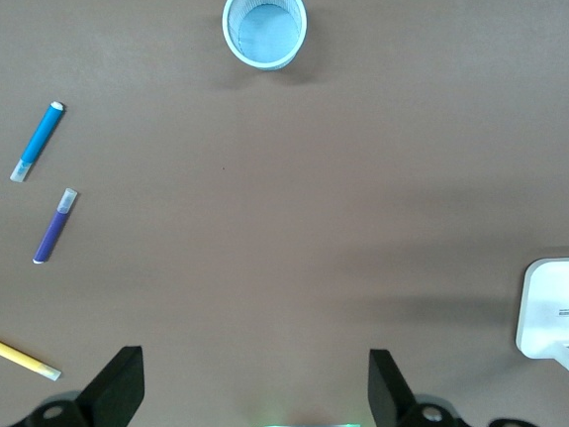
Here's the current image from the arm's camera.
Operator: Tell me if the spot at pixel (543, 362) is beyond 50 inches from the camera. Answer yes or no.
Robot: No.
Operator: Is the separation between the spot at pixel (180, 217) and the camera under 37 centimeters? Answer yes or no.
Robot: No.
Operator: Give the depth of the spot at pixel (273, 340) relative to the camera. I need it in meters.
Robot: 0.621 meters.
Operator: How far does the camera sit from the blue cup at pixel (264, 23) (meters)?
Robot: 0.494 meters.
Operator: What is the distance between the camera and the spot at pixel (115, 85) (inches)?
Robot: 20.6 inches.
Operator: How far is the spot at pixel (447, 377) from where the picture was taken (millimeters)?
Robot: 635 millimeters.
